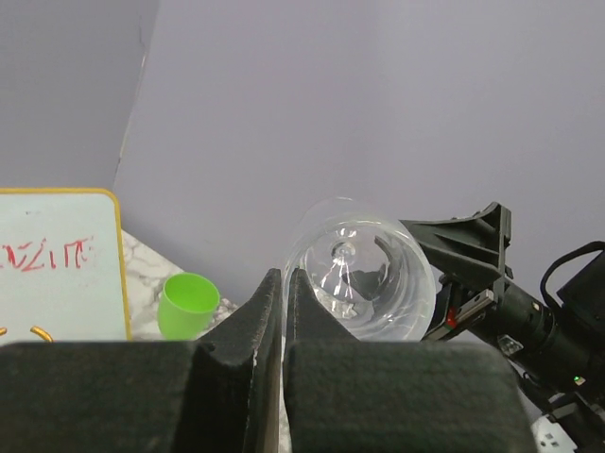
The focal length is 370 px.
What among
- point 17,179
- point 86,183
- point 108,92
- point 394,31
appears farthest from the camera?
point 86,183

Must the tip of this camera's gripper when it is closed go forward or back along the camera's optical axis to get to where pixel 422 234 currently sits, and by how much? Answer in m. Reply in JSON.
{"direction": "forward", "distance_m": 0.118}

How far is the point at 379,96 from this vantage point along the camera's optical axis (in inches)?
23.94

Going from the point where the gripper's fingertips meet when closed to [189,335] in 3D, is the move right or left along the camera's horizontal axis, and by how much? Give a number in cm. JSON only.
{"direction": "left", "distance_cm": 16.7}

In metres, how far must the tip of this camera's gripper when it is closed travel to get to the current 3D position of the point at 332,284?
0.04

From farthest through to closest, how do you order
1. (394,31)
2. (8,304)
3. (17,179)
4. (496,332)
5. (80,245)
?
(17,179) → (394,31) → (80,245) → (8,304) → (496,332)

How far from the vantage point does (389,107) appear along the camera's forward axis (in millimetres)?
609

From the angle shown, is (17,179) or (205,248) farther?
(205,248)

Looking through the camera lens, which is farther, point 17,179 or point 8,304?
point 17,179

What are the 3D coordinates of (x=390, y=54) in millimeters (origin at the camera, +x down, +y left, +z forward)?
(-279, -134, 581)

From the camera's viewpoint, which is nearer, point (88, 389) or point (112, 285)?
point (88, 389)

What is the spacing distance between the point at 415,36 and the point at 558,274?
0.46m

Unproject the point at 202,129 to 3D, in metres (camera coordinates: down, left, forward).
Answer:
(-0.203, 0.206, 0.739)

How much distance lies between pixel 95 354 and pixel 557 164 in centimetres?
67.6

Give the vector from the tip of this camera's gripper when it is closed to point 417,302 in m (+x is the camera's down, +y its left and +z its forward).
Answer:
(0.015, -0.060, 0.027)

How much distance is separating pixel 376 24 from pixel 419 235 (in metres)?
0.45

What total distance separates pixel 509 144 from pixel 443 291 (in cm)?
37.7

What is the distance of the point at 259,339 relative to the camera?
0.08 metres

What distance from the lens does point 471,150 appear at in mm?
593

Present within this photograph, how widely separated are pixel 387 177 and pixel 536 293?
329mm

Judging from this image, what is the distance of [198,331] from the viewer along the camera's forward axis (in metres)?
0.56

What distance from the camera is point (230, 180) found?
29.92 inches

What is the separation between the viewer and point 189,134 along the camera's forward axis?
0.75 metres

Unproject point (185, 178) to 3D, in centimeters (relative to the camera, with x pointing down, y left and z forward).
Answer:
(-11.2, 25.7, 79.3)

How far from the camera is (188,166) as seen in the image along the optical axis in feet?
2.56

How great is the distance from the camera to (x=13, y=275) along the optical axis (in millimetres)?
443

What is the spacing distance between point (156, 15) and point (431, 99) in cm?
52.5
